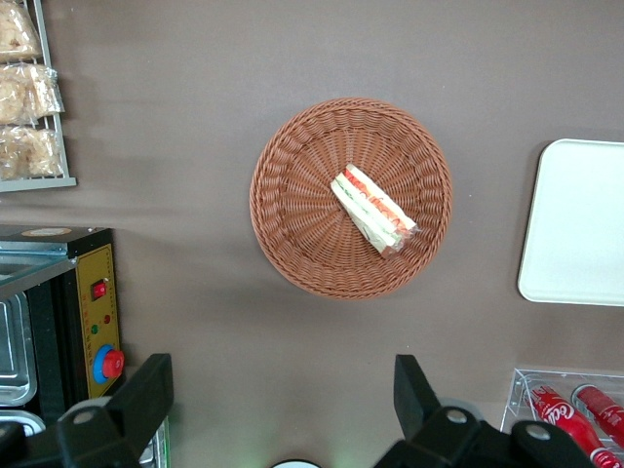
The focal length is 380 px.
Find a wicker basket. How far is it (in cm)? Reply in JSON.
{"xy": [292, 224], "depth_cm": 59.5}
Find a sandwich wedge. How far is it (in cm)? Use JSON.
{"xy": [373, 209], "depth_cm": 51.1}
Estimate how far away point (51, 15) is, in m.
0.541
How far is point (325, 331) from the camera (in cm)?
64.6
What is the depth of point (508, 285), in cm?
63.5
